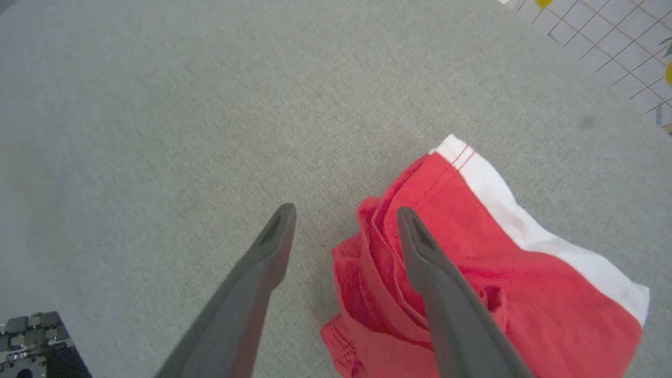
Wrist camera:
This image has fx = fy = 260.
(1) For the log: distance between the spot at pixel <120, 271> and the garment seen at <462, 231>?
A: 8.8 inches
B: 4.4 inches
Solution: A
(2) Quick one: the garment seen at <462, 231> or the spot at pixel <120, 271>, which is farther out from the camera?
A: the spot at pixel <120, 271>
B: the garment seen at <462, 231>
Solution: A
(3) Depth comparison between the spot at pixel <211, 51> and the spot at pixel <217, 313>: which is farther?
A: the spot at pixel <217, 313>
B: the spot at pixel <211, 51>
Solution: B
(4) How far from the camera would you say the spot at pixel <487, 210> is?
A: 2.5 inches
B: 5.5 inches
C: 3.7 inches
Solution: B
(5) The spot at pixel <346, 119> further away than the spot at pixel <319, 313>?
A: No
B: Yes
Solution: B
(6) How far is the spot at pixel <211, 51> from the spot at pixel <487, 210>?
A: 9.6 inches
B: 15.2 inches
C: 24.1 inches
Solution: A
